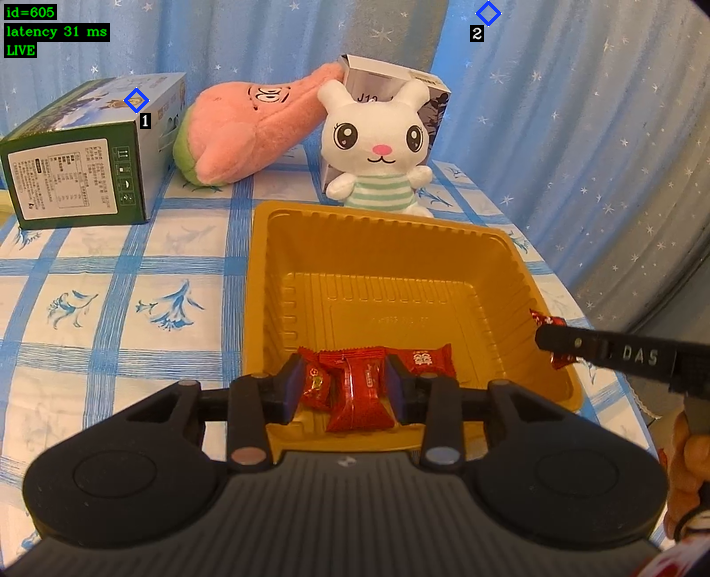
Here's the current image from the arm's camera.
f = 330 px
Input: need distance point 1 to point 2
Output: 61.4cm
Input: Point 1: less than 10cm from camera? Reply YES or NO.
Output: NO
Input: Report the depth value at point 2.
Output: 43.1cm
